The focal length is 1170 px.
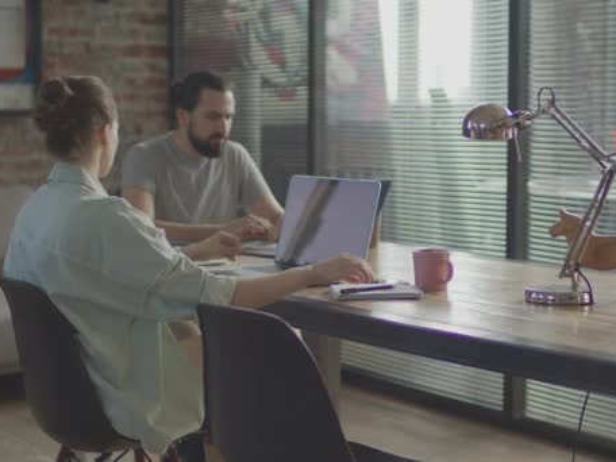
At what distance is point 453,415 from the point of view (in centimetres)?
458

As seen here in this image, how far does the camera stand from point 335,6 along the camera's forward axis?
5113mm

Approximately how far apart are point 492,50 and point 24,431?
7.37 ft

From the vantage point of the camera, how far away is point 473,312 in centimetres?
252

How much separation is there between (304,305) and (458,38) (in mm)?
2151

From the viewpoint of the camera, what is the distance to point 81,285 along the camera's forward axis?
244 cm

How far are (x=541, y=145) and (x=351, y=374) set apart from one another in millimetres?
1439

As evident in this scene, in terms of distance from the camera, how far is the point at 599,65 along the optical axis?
13.1 feet

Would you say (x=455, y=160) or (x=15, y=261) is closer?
(x=15, y=261)

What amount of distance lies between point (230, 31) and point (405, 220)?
156 cm

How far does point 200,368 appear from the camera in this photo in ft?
9.14

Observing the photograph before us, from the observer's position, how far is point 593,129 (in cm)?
402

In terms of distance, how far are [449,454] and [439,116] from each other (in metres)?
1.36

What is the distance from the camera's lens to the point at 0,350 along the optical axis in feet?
15.3

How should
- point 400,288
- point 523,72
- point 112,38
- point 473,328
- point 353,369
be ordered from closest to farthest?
point 473,328 → point 400,288 → point 523,72 → point 353,369 → point 112,38

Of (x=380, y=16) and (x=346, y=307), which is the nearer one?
(x=346, y=307)

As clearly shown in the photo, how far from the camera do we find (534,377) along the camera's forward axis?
2135mm

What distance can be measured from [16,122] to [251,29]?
1256mm

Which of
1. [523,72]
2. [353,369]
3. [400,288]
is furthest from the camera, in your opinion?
[353,369]

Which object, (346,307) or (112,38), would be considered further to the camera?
(112,38)

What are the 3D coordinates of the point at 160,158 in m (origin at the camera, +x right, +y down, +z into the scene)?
(-0.56, -0.27, 4.43)

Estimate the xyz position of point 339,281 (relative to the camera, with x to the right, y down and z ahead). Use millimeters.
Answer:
(74, 118, 2725)

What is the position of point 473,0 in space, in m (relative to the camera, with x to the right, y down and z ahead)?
(0.63, -0.88, 4.46)
